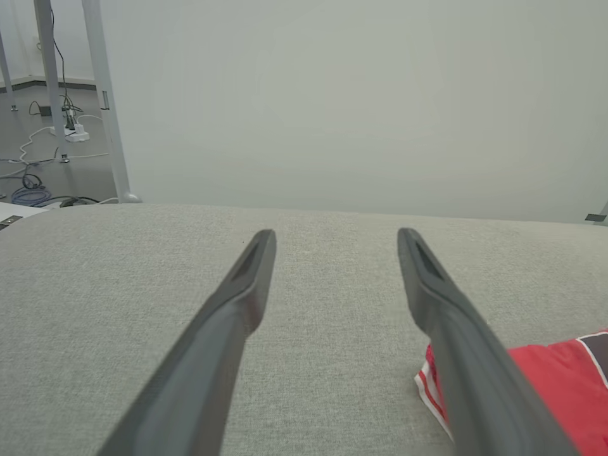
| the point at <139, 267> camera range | 320mm |
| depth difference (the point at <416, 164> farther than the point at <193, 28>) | 145mm |
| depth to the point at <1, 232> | 391mm |
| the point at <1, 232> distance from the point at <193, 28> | 422mm |
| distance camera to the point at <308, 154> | 658mm |
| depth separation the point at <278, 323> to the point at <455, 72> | 298mm |
